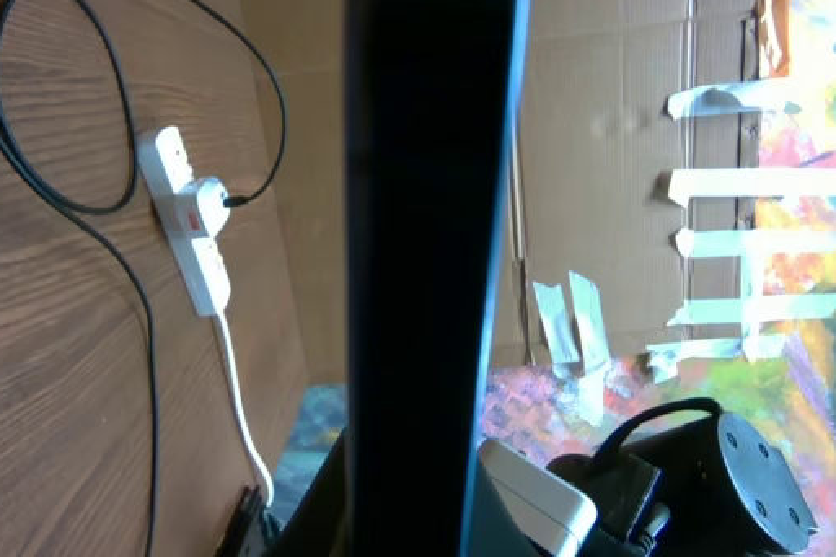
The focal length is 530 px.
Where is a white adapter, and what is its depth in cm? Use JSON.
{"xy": [188, 197], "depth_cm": 50.7}
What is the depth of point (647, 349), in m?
1.05
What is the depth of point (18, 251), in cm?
33.5
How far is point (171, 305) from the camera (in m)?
0.53
